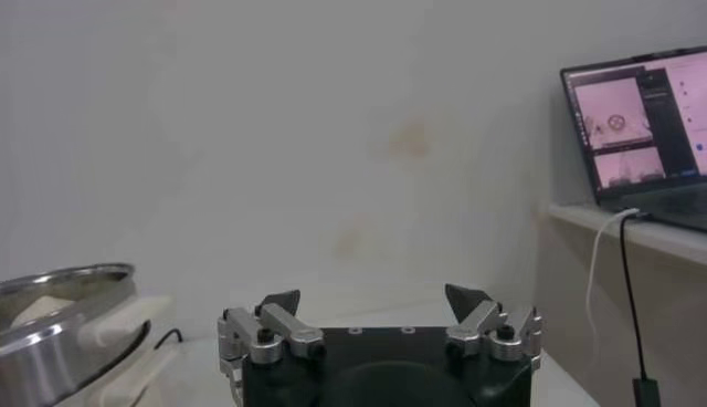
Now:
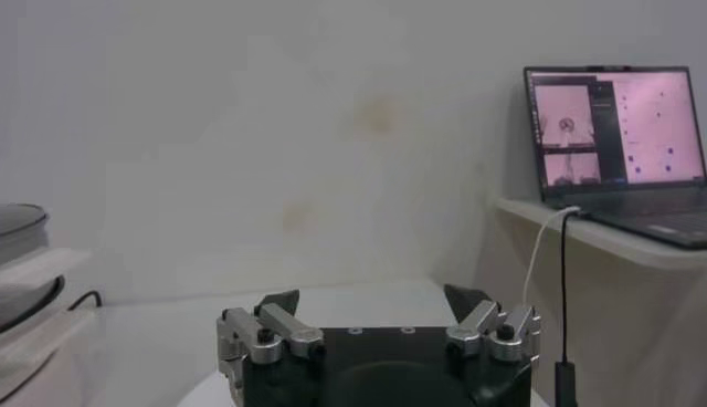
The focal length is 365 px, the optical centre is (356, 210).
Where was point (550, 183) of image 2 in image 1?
[605, 184]
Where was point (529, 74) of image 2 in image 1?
[567, 76]
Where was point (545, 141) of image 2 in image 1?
[593, 141]
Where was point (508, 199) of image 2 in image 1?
[561, 206]
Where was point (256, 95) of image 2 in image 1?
[299, 136]
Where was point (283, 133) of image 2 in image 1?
[326, 168]
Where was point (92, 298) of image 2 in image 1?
[174, 335]
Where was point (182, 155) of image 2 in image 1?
[239, 199]
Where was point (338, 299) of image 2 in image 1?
[394, 322]
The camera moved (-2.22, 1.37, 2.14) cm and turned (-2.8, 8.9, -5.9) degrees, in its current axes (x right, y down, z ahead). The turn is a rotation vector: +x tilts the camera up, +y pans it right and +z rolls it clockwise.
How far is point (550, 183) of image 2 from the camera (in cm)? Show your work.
Match in image 1: (605, 184)
Lens distortion: small
Without the rotation = (605, 184) rotated by (2.8, -8.9, 5.9) degrees = (532, 190)
Shift in x = 532 - 550 = -18 px
Pixels from centre = 532 - 356 = 176 px
Depth = (focal length * move right - pixels from centre * move ahead) / shift = (365 * (-2.22) - 176 * 2.14) / (-18) = (-810.3 - 376.64) / (-18) = -1186.94 / (-18) = 65.9 cm
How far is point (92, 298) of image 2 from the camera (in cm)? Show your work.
Match in image 1: (174, 335)
Lens distortion: small
Without the rotation = (174, 335) rotated by (2.8, -8.9, 5.9) degrees = (88, 303)
Shift in y = 303 - 298 = 5 px, too small to triangulate
Depth by eye ~ 64.3 cm
